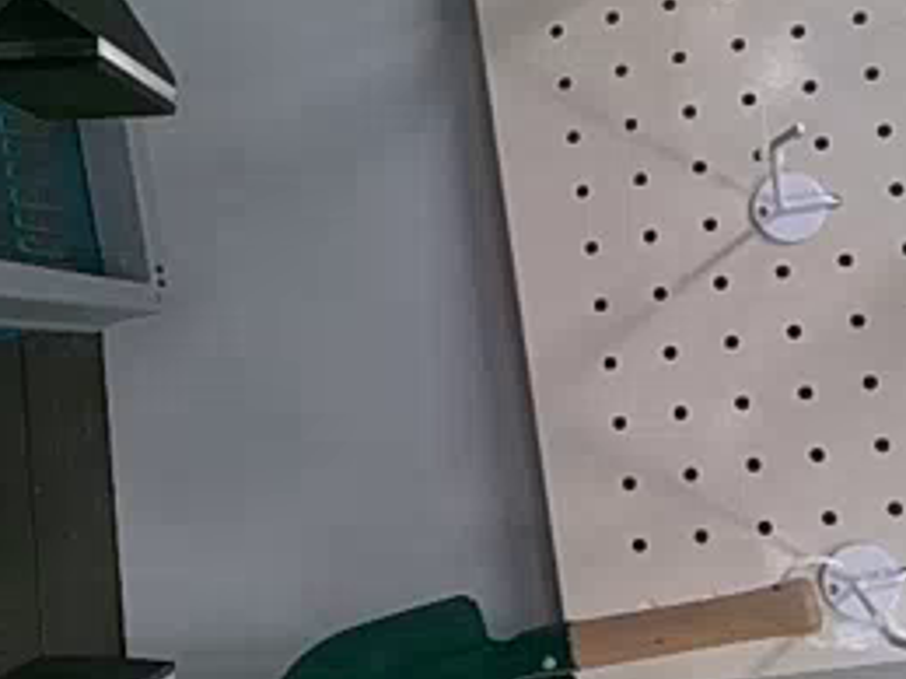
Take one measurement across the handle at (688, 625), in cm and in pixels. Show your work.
Actual size ≈ 8.8 cm
Edge pixels: (571, 643), (820, 605)
Apparent size = √((820 − 571)² + (643 − 605)²) = 252 px
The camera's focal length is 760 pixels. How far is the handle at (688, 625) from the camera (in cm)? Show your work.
Depth = focal length × actual size ÷ apparent size = 760 × 8.8 ÷ 252 = 26.5 cm
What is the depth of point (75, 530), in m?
0.430
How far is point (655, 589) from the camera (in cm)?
35.0
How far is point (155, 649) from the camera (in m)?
0.424
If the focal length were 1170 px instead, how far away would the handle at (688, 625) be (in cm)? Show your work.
Depth = focal length × actual size ÷ apparent size = 1170 × 8.8 ÷ 252 = 40.9 cm
